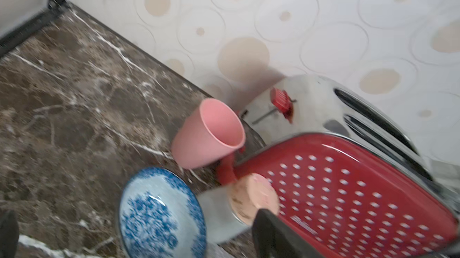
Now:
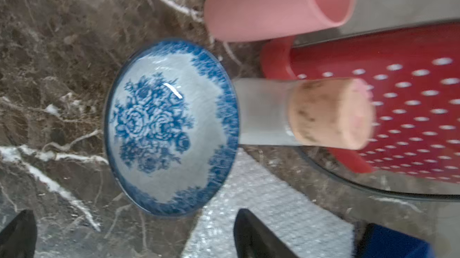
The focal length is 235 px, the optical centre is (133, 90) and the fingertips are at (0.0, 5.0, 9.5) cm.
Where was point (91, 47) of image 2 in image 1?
[105, 181]
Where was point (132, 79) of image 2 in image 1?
[131, 196]
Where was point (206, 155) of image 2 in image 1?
[188, 245]
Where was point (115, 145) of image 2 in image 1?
[125, 242]
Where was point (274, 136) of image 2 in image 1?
[232, 226]
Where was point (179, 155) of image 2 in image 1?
[171, 251]
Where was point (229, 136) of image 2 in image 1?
[200, 227]
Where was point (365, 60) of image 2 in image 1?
[268, 165]
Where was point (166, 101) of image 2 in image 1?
[155, 211]
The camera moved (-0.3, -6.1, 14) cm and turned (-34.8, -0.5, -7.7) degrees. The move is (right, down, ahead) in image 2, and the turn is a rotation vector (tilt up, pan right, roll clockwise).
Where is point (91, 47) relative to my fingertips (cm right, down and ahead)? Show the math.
In image 1: (105, 181)
Lens distortion: small, but non-square pixels can throw off triangulation
Depth by eye ≈ 19.9 cm
Right of the camera ≈ -3.6 cm
Down from the camera ≈ -3.4 cm
From the fingertips = (right, down, depth) - fingertips = (-3.6, -3.4, 19.9) - (0.0, 5.0, 9.5) = (-3.6, -8.4, 10.4) cm
If I closed now, would that point be between the fingertips? no
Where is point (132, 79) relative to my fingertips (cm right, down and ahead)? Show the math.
In image 1: (131, 196)
Lens distortion: small, but non-square pixels can throw off triangulation
Depth by eye ≈ 19.2 cm
Right of the camera = (x - centre x) · depth / focal length = (132 - 133) · 19.2 / 235 = -0.1 cm
Down from the camera = (y - centre y) · depth / focal length = (79 - 90) · 19.2 / 235 = -0.9 cm
From the fingertips = (right, down, depth) - fingertips = (-0.1, -0.9, 19.2) - (0.0, 5.0, 9.5) = (-0.1, -5.9, 9.7) cm
If I closed now, would that point be between the fingertips? no
